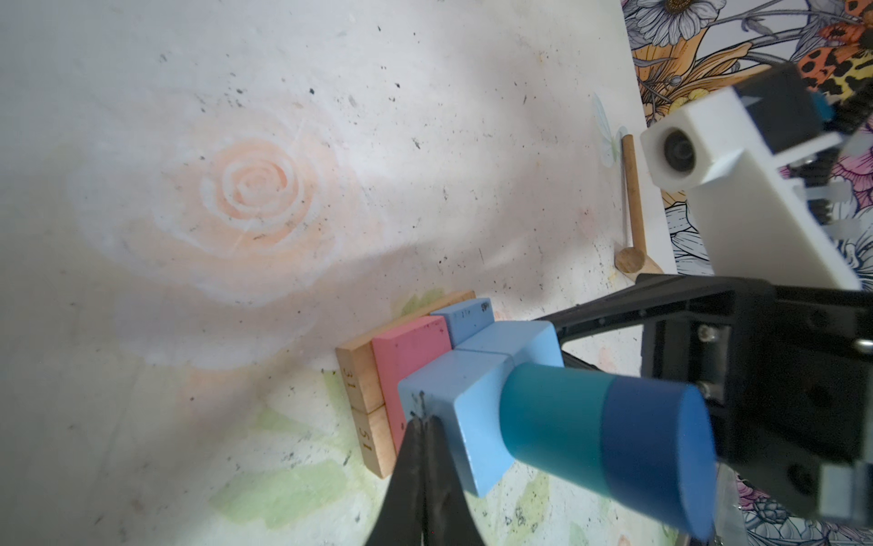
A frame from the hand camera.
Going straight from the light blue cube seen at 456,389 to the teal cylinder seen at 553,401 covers 2.7 cm.
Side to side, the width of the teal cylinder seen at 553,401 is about 2.9 cm.
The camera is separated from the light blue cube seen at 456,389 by 9.2 cm.
